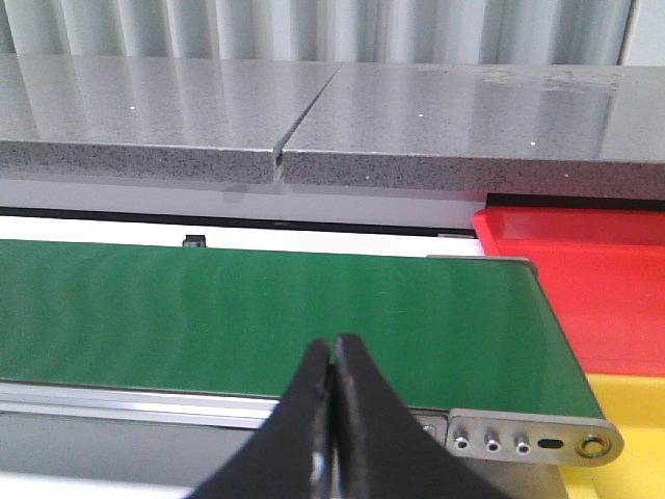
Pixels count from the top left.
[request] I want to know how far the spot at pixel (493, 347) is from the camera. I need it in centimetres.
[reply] around 29.2 centimeters
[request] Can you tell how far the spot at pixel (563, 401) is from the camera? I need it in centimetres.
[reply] around 25.6 centimeters
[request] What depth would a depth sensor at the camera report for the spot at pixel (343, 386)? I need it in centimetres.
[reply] around 9.2 centimeters
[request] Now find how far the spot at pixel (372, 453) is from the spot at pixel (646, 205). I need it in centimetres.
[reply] around 56.6 centimeters
